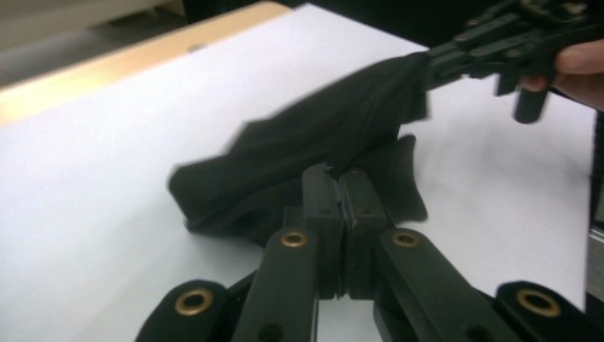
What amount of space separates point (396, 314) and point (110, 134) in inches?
12.61

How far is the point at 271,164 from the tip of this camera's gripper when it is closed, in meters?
0.095

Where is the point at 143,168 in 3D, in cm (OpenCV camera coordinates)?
(-14.2, -0.1, 27.7)

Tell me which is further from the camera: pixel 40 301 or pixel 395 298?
pixel 40 301

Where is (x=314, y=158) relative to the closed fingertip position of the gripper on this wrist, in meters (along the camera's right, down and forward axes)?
(-0.002, -0.014, 0.081)

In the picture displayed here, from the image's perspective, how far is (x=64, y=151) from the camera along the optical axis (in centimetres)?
28.1

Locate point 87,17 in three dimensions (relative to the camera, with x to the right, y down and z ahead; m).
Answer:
(-0.903, -0.647, 1.295)

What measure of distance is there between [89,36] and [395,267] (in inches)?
80.60

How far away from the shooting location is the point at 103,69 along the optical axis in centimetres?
41.4

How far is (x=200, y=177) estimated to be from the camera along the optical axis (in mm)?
211

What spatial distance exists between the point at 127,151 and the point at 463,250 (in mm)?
313

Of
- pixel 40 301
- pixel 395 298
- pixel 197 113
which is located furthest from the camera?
pixel 197 113

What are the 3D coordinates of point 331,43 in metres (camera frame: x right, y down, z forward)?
(0.049, -0.203, 0.492)

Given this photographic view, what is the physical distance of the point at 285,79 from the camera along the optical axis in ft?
1.330

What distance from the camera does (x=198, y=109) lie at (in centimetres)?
34.4

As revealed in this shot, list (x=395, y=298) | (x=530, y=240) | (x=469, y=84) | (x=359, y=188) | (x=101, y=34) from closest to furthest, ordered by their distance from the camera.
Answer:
(x=395, y=298)
(x=359, y=188)
(x=530, y=240)
(x=469, y=84)
(x=101, y=34)

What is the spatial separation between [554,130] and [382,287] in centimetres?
45.0

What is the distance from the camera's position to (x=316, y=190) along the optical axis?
96 millimetres

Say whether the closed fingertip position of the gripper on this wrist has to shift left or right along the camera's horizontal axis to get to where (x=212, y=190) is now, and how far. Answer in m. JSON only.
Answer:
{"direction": "left", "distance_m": 0.069}

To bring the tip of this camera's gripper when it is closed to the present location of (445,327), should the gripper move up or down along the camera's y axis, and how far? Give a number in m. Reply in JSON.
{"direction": "down", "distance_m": 0.019}

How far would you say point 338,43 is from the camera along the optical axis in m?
0.495

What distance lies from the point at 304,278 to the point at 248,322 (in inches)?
0.56

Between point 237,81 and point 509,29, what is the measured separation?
28.6cm

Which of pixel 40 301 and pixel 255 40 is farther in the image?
pixel 255 40

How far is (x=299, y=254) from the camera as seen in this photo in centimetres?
6.8

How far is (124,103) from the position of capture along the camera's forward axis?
33.8 centimetres

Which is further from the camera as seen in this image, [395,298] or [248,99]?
[248,99]
